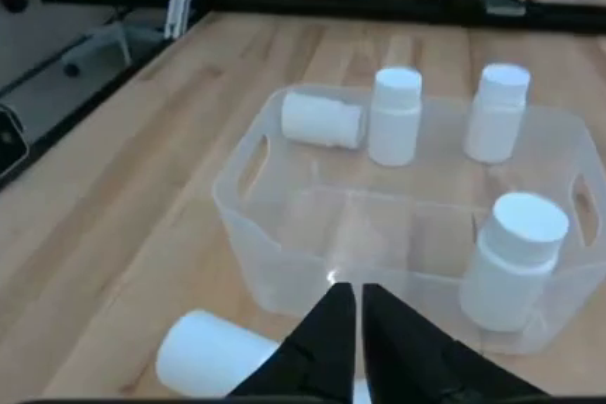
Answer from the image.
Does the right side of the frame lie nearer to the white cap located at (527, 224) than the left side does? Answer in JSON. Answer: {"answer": "yes"}
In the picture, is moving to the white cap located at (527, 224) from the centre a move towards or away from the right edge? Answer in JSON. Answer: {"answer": "towards"}
